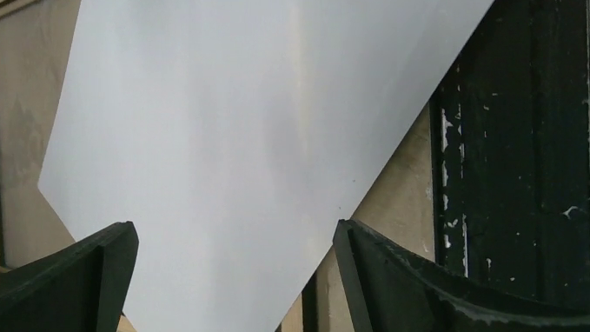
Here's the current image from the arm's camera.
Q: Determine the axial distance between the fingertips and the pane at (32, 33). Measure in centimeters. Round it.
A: Around 29 centimeters
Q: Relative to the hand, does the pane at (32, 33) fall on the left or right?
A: Left
